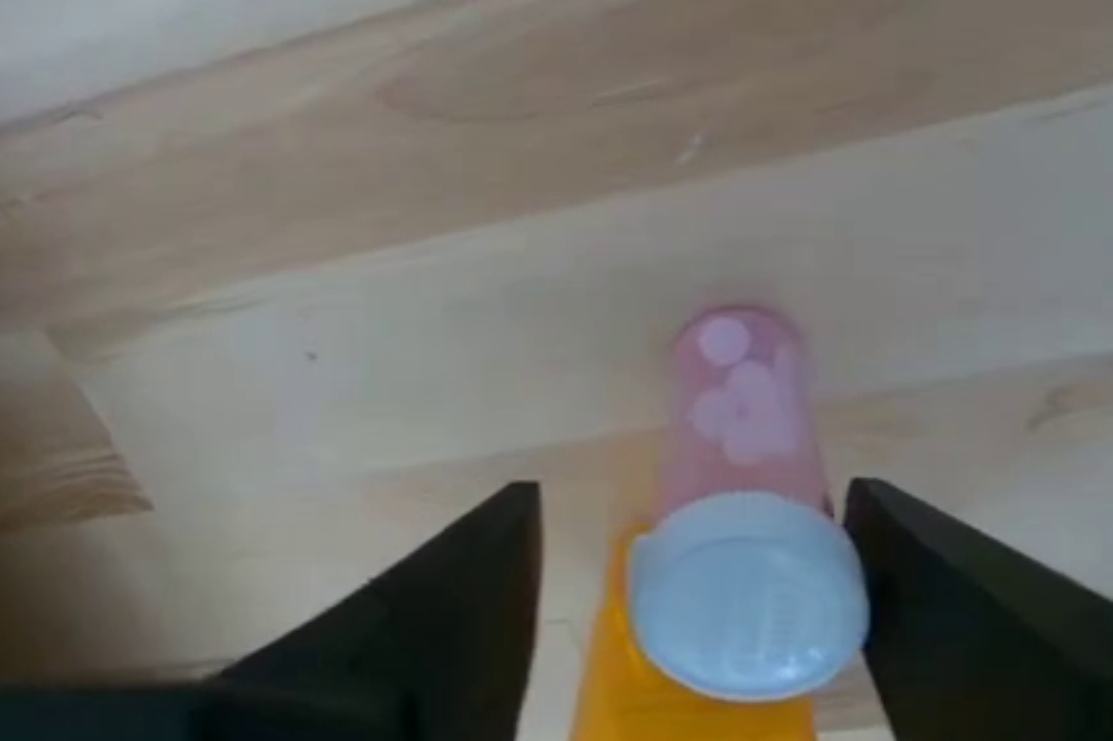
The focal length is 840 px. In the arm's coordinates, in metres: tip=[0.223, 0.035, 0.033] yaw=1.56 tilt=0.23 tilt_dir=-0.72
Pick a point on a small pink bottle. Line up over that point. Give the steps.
Small pink bottle: at (742, 416)
Where the gripper would land: (693, 514)
Error right in the image ≈ 0.006 m
Error up in the image ≈ 0.007 m
Image right, in the arm's axes = (cos(yaw), sin(yaw)) = (cos(1.56), sin(1.56)) = (0.011, 1.000)
Image up, in the arm's axes = (-sin(yaw), cos(yaw)) = (-1.000, 0.011)
Move = error right * image right + error up * image up = 0.006 * (0.011, 1.000) + 0.007 * (-1.000, 0.011) = (-0.007, 0.006) m
Goal = tip + move = (0.223, 0.035) + (-0.007, 0.006) = (0.216, 0.041) m
Distance to move = sqrt((-0.007)^2 + 0.006^2) = 0.009 m
Already lined up (within 0.02 m)? 0.009 < 0.02, so yes
